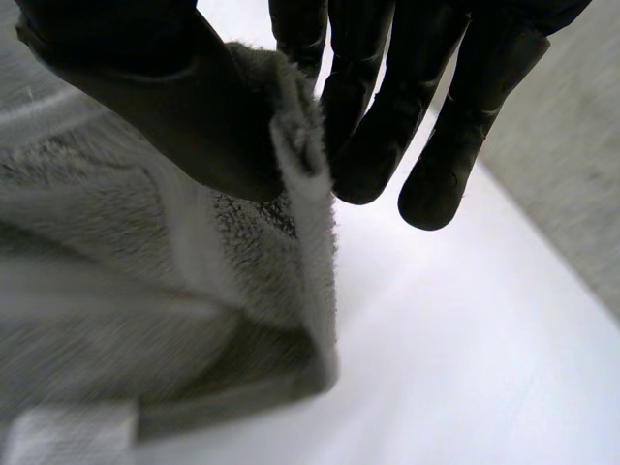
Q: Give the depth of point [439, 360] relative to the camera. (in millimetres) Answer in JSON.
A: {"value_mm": 358}
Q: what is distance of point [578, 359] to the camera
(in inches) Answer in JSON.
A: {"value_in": 18.1}
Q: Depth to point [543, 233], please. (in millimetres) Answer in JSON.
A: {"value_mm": 585}
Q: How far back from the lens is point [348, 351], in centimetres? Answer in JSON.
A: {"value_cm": 32.2}
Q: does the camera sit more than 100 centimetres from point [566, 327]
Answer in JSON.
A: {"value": false}
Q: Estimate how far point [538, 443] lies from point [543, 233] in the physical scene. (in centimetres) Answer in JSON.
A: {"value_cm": 33.1}
